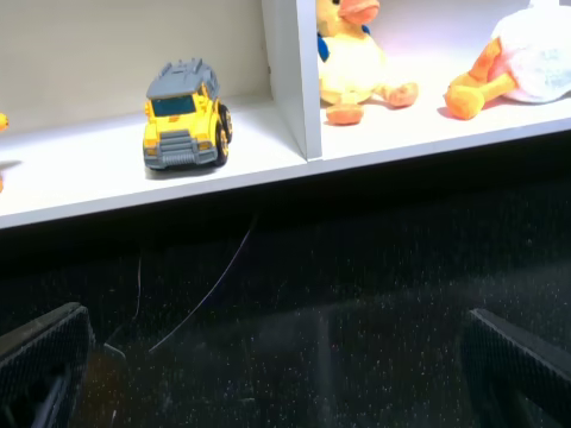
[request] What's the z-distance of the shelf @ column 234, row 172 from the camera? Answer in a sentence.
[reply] That's 30.3 centimeters.
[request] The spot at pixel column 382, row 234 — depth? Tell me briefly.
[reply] Roughly 37.3 centimeters.
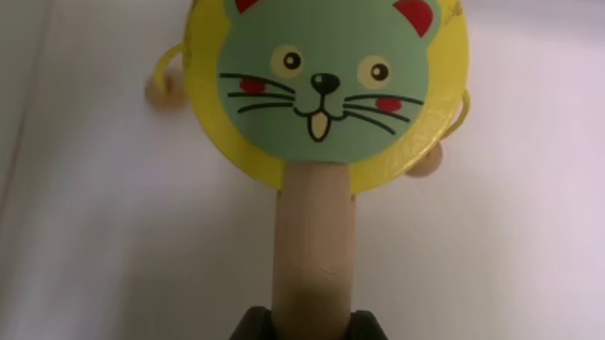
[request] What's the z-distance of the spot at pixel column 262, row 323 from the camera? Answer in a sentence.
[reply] That's 8.9 centimeters.
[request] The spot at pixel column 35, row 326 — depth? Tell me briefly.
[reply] Roughly 11.2 centimeters.
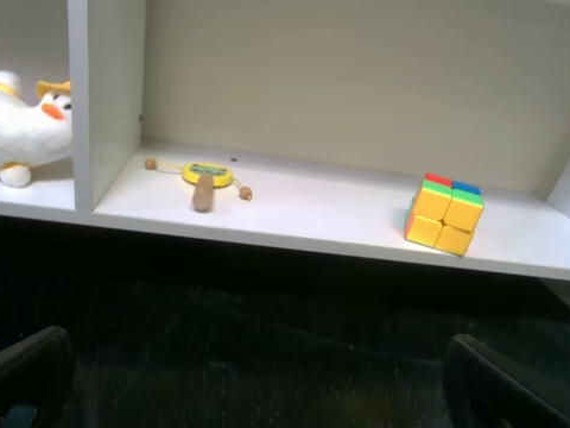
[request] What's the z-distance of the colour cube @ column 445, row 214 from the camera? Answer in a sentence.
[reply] That's 32.7 centimeters.
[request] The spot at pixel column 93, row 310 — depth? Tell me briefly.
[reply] Roughly 32.2 centimeters.
